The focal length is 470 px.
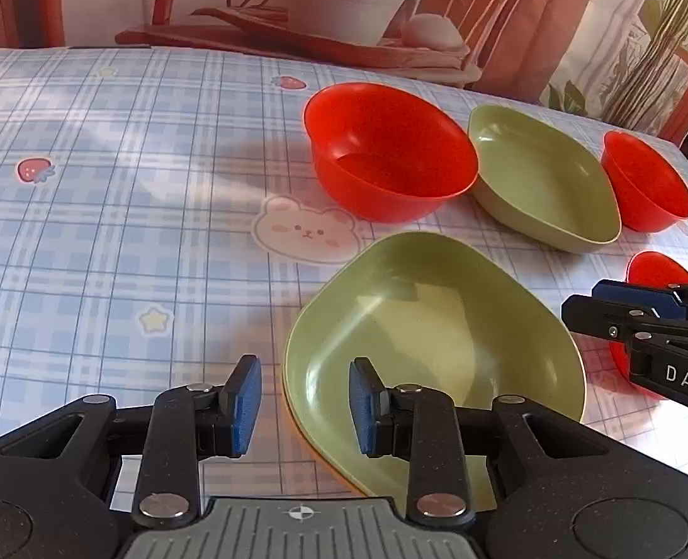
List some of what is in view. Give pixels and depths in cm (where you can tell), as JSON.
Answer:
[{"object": "large red bowl", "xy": [390, 151], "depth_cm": 34.6}, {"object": "smaller red bowl", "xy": [648, 192]}]

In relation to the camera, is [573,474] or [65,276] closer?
[573,474]

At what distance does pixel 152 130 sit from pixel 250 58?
152 mm

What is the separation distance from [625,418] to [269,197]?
0.29 m

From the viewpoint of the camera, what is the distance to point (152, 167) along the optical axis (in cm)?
29.2

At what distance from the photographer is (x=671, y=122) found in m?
0.68

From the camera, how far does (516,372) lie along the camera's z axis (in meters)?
0.24

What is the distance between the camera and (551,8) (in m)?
0.51

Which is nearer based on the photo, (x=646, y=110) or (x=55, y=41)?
(x=55, y=41)

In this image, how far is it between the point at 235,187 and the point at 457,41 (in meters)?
0.41

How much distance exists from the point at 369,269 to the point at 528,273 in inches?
5.86

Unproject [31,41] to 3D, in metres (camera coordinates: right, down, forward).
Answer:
(-0.354, -0.271, 0.401)

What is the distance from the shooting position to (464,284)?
0.25m

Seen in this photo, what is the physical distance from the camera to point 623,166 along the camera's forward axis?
0.42 meters

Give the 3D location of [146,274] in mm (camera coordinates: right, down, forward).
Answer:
(-109, -2, 246)

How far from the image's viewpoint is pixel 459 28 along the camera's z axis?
52.6cm

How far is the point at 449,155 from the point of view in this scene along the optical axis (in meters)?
0.32

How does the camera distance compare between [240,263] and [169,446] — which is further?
[240,263]
